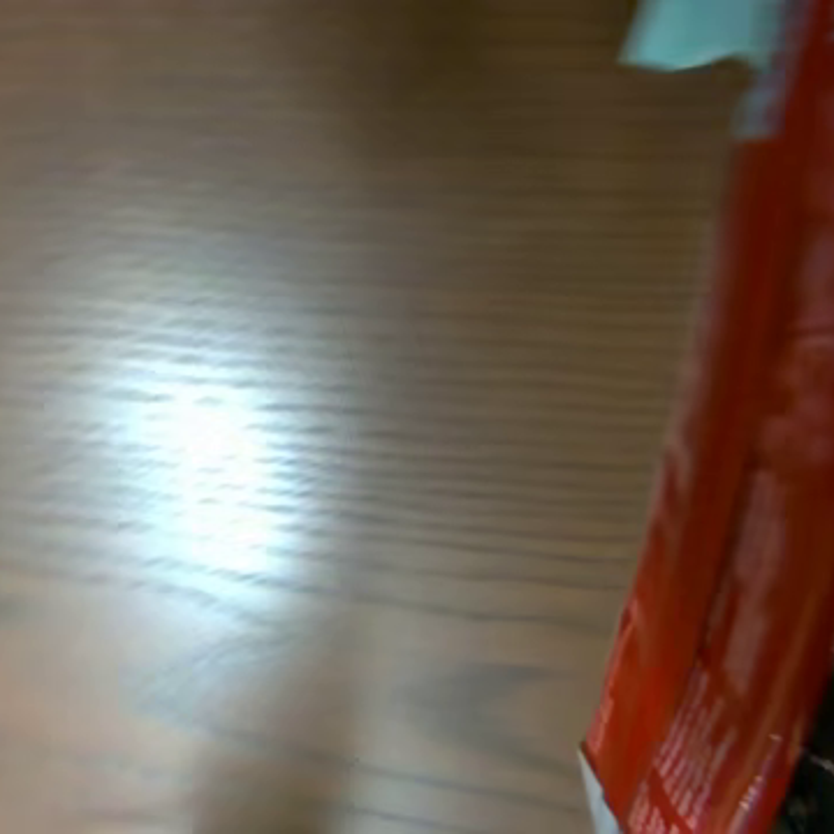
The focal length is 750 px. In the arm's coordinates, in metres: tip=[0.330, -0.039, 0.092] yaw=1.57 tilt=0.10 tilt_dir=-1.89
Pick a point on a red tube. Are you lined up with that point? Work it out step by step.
Red tube: pixel (805, 397)
Going straight down, the gripper lands at: (373, 391)
Offset right in the picture: about 0.047 m
Offset up in the picture: about 0.042 m
Picture right, in the arm's axes = (cos(yaw), sin(yaw)) = (cos(1.57), sin(1.57)) = (0.001, 1.000)
Picture up, in the arm's axes = (-sin(yaw), cos(yaw)) = (-1.000, 0.001)
Move = offset right * picture right + offset up * picture up = 0.047 * (0.001, 1.000) + 0.042 * (-1.000, 0.001) = (-0.042, 0.047) m
Goal = tip + move = (0.330, -0.039) + (-0.042, 0.047) = (0.288, 0.008) m
Length of the move = sqrt((-0.042)^2 + 0.047^2) = 0.063 m
Lined up (within 0.02 m)? 0.063 >= 0.02, so no
